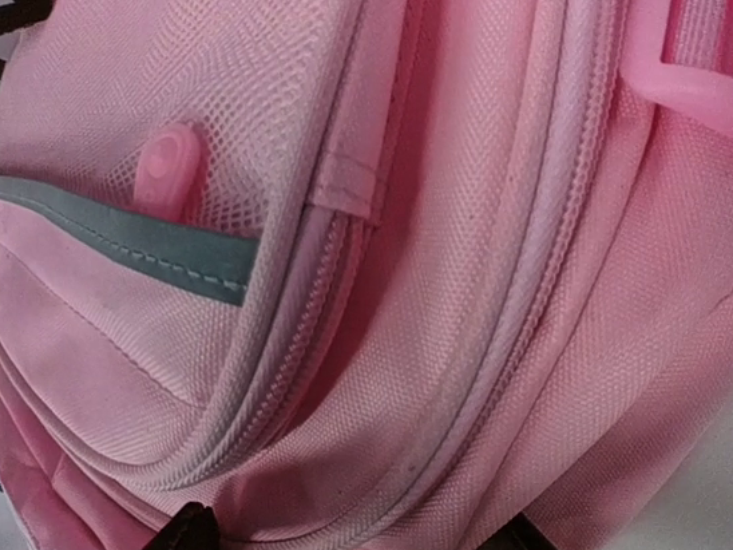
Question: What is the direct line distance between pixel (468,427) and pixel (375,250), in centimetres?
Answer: Approx. 3.2 cm

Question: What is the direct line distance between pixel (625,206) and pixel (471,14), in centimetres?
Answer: Approx. 3.9 cm

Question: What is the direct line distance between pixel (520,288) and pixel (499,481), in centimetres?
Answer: Approx. 3.5 cm

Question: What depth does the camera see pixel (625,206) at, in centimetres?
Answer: Approx. 6.3 cm

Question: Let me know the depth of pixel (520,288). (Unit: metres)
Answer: Approx. 0.061 m

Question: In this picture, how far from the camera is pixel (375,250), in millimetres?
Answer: Approx. 74 mm

